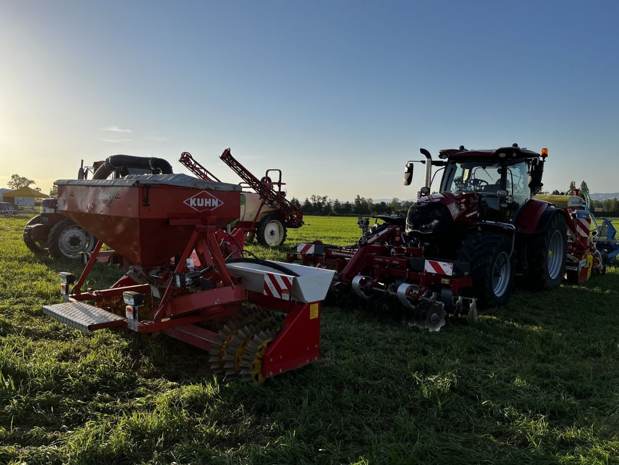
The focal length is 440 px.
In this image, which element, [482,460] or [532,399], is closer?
[482,460]

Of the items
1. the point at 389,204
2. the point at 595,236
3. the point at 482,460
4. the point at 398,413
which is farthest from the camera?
the point at 389,204

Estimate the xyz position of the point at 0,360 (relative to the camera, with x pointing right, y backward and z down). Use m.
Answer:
(-2.42, -3.47, 1.00)

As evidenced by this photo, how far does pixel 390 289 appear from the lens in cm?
536

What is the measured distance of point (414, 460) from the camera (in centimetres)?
241

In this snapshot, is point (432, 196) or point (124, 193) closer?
point (124, 193)

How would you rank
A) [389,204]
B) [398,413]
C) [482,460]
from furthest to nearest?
1. [389,204]
2. [398,413]
3. [482,460]

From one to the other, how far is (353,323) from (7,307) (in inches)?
160

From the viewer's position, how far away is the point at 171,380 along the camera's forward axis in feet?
11.5

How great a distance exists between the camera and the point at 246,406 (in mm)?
3031

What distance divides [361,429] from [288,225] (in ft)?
36.3

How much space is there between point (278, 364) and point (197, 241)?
1.22m

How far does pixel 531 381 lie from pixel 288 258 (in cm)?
403

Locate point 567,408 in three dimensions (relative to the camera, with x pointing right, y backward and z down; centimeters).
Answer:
(178, -305, 121)

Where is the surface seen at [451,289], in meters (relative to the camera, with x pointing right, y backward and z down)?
(1.65, -5.15, 0.66)

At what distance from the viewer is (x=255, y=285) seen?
12.7 feet

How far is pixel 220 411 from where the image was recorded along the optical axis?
2949mm

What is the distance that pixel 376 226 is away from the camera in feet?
24.4

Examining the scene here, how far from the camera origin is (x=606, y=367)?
3.86m

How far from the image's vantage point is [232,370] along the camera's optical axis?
3.42 meters

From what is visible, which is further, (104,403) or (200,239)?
(200,239)

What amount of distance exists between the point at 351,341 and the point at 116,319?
7.20 ft

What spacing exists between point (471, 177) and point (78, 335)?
5836 millimetres
